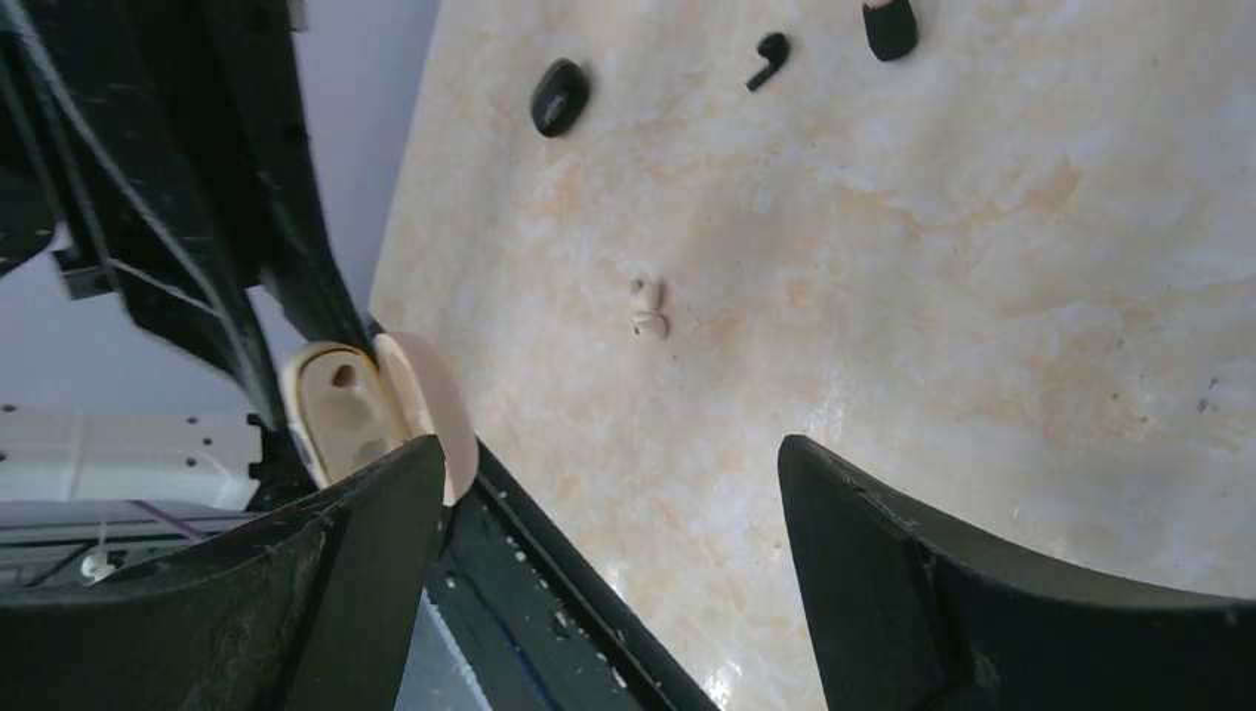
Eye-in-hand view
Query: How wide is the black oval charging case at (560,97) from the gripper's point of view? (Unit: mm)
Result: 39 mm
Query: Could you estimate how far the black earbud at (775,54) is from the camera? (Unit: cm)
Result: I'd say 32.8 cm.
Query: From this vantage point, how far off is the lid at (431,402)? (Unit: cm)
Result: Roughly 17.2 cm from the viewpoint.
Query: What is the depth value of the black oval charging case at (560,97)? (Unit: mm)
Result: 457 mm.
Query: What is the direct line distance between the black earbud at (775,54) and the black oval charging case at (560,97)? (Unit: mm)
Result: roughly 181 mm
